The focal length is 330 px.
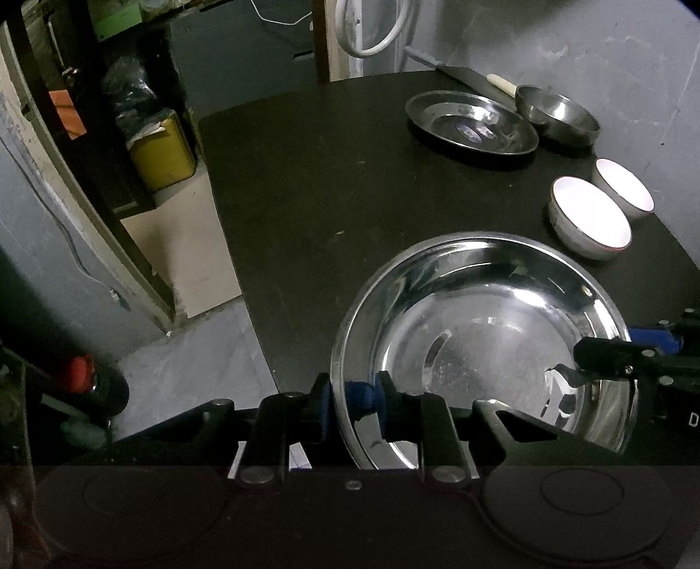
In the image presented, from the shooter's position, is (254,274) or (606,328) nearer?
(606,328)

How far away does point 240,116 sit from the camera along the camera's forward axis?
372mm

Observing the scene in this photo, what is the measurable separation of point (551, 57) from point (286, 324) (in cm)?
52.4

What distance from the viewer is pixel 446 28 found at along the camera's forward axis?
1.492 feet

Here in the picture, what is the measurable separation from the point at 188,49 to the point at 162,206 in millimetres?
878

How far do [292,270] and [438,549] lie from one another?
0.215m

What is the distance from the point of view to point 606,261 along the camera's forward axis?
241 mm

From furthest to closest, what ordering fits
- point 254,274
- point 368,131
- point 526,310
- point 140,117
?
1. point 140,117
2. point 368,131
3. point 254,274
4. point 526,310

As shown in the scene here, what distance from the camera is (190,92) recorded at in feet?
2.591

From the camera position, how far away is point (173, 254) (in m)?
1.204

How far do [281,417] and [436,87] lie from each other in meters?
0.519

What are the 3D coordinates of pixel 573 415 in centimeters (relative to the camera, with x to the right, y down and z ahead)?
(13.1, 6.8, 15.3)

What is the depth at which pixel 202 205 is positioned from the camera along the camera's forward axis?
1.347 m

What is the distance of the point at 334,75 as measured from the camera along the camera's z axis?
2.223ft

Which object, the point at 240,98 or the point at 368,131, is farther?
the point at 240,98

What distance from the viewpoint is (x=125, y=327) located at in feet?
2.914

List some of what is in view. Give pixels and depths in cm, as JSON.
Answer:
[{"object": "yellow bin", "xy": [162, 149], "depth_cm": 122.7}, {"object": "large steel plate", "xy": [481, 342], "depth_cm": 19.5}, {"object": "black table", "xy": [315, 184], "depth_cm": 28.7}, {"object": "knife", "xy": [477, 79], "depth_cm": 44.4}]

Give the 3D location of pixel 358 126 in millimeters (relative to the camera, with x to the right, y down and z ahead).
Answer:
(6, -205, 345)
